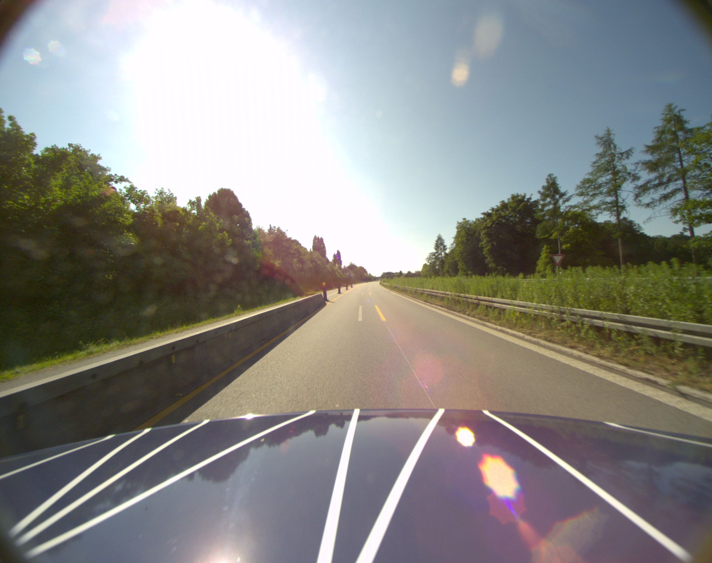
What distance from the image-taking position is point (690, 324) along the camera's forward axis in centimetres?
361

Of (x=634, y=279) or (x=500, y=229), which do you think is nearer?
(x=634, y=279)

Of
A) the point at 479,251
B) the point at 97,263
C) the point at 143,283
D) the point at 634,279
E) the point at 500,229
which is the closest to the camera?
the point at 634,279

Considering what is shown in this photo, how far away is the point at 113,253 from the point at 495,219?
134 feet

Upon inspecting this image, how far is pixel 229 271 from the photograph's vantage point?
22415 millimetres

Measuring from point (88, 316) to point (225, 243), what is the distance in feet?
40.6

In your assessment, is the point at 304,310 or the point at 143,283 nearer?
the point at 304,310

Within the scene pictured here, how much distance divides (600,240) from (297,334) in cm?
3533

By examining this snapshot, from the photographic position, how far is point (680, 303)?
389 centimetres

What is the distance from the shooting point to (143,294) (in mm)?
13434

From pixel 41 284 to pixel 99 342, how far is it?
10.5 feet

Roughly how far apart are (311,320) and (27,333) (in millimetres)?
8944

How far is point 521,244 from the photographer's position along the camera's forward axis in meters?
34.0

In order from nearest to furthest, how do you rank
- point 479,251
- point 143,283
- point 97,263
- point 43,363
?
point 43,363 → point 97,263 → point 143,283 → point 479,251

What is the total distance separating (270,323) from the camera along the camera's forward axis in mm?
7318

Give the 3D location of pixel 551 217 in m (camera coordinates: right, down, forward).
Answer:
(21.06, -7.20, 27.11)

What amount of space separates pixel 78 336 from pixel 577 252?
1572 inches

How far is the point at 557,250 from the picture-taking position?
96.6 feet

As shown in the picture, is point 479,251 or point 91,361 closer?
point 91,361

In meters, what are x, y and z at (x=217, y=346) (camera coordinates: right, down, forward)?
(-2.53, 1.12, 4.53)

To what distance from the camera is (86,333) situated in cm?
819

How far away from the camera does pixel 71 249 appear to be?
10992 millimetres

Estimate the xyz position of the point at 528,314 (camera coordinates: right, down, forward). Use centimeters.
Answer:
(475, 84, 694)
